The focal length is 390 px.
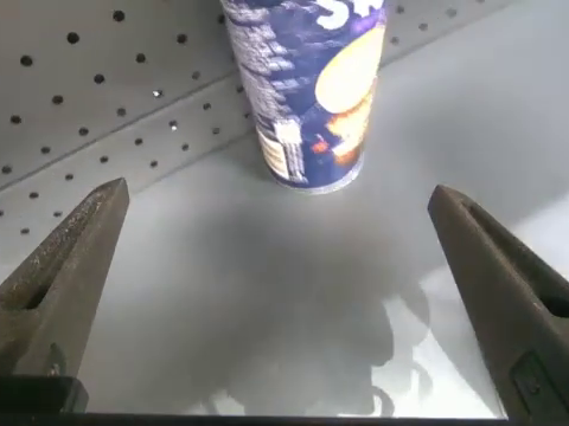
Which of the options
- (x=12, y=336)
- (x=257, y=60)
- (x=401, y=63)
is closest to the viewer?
(x=12, y=336)

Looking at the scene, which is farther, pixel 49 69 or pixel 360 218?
pixel 360 218

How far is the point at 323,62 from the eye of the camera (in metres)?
0.170

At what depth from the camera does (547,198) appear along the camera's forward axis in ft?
0.797

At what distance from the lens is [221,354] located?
20.0 cm

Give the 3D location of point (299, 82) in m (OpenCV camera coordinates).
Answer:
(0.006, -0.059, 0.177)

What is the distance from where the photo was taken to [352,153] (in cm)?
23.4

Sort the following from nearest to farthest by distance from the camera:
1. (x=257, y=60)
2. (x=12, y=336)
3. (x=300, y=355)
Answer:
(x=12, y=336) → (x=257, y=60) → (x=300, y=355)

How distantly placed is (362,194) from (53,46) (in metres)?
0.188

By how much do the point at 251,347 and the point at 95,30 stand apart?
0.177 metres

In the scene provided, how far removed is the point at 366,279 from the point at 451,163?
99mm

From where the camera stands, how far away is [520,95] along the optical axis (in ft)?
0.936

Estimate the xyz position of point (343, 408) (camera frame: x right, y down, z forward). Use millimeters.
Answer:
(28, 93, 186)

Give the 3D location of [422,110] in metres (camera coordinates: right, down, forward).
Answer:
(0.096, -0.072, 0.282)

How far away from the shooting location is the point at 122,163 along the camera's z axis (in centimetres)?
24.6

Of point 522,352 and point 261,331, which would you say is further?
point 261,331

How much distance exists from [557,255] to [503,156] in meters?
0.070

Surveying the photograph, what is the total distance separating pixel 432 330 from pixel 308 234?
84 millimetres

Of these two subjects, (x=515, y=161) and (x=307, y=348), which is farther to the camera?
(x=515, y=161)

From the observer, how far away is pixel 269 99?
0.188 meters

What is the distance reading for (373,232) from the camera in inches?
9.32

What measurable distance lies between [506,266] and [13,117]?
22.4 centimetres

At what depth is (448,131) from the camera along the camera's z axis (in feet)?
0.893
